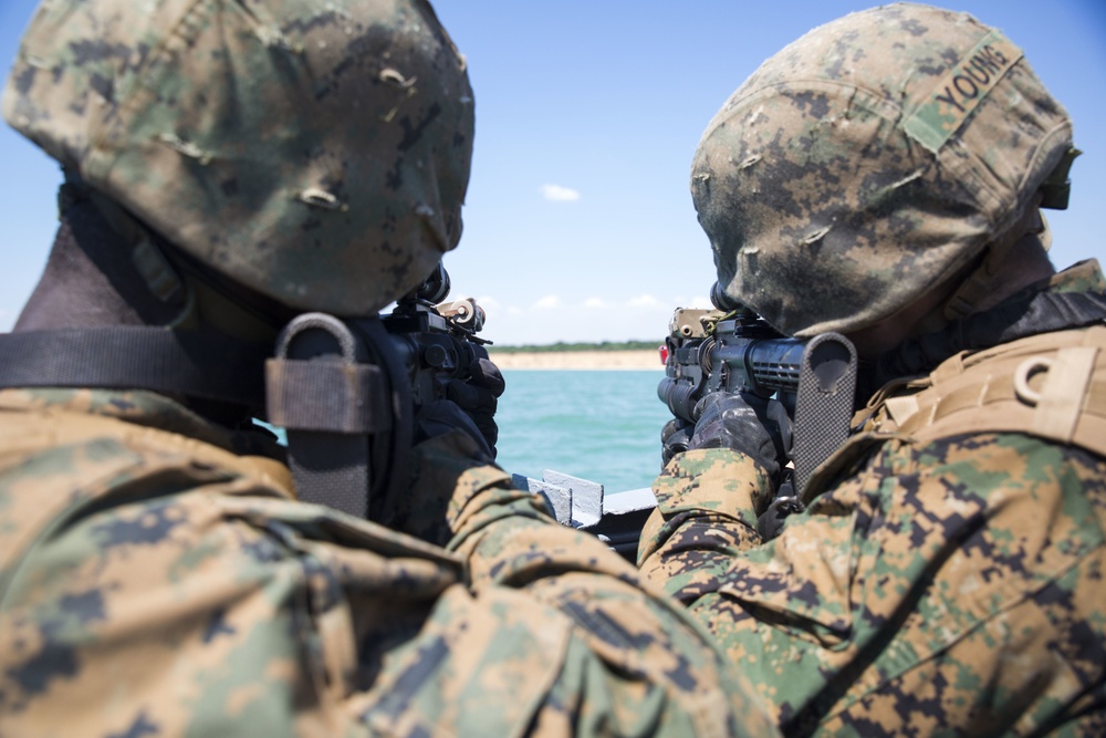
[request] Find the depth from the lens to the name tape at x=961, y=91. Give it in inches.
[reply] It's 30.3 in away.
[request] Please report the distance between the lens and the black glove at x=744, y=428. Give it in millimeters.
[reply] Close to 1045 mm.
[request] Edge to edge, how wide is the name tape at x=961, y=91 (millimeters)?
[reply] I'd say 35 mm.
